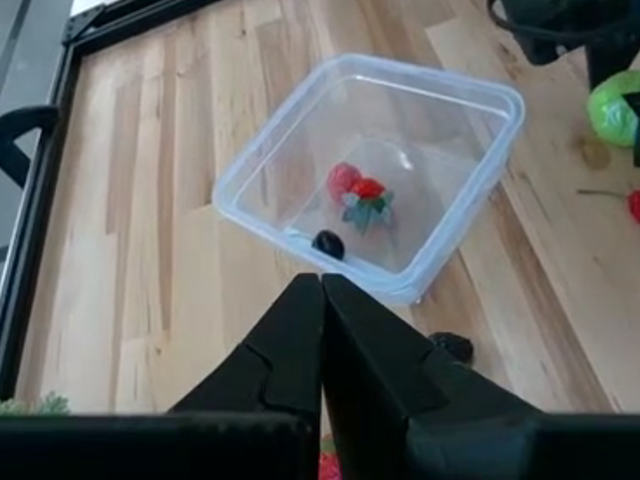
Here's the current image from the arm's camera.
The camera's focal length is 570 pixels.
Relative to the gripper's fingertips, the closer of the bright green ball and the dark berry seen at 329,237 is the dark berry.
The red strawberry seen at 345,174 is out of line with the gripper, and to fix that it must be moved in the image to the left.
